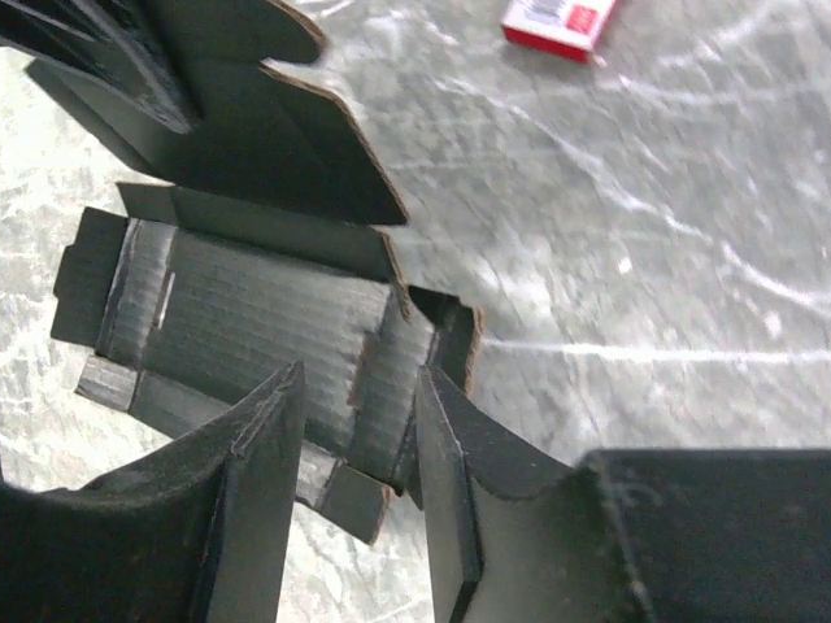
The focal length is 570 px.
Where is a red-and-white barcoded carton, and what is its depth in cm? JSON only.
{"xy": [557, 26], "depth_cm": 21.9}
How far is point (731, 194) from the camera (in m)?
0.209
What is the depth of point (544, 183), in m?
0.232
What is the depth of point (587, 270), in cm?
22.4
